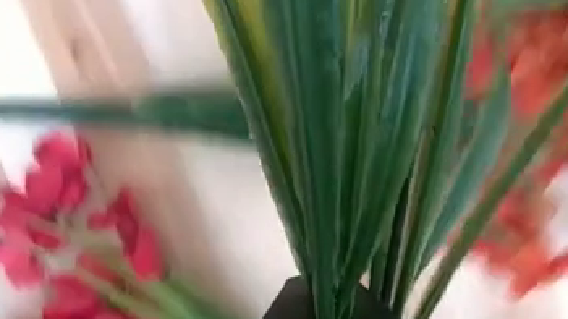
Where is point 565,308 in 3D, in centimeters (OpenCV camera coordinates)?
(12.8, 6.8, 23.3)

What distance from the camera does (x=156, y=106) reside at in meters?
0.217

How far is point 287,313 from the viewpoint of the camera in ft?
0.273

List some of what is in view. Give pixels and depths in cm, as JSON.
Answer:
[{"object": "blurred orange blooms", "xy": [557, 162], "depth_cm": 21.9}]

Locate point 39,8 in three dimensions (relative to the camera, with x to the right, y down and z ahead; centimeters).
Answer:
(-9.7, -6.0, 21.2)

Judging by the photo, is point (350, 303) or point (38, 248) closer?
point (350, 303)

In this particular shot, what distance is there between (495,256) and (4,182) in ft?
0.703

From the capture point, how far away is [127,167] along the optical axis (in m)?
0.221

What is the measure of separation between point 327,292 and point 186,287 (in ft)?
0.487

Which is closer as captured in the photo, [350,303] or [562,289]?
[350,303]

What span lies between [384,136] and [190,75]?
0.139m

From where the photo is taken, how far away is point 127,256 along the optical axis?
0.219 metres

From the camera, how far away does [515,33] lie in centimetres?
20.7

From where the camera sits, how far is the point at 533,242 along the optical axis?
226mm

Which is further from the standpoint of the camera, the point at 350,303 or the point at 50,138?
the point at 50,138

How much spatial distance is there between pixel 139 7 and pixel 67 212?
90mm

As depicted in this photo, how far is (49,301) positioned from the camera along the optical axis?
22.2cm

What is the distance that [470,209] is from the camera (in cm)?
22.0
